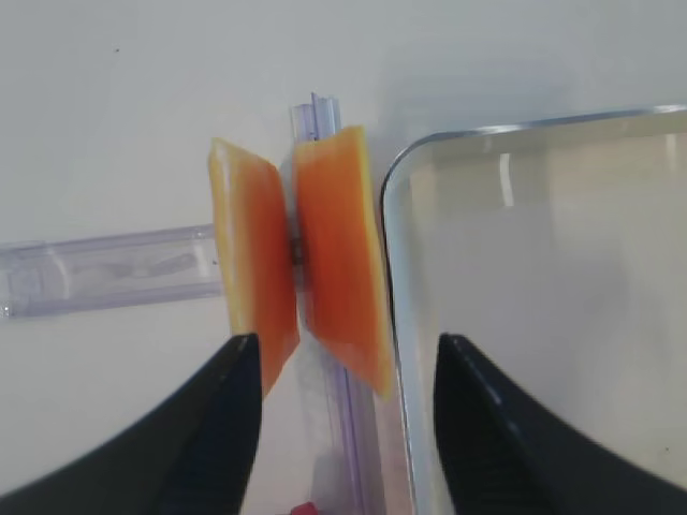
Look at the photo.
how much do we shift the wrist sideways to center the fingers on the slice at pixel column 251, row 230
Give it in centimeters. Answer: left by 3.2
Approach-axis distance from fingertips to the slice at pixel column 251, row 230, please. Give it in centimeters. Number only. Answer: 6.3
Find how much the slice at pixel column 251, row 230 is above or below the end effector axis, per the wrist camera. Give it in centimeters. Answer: up by 0.7
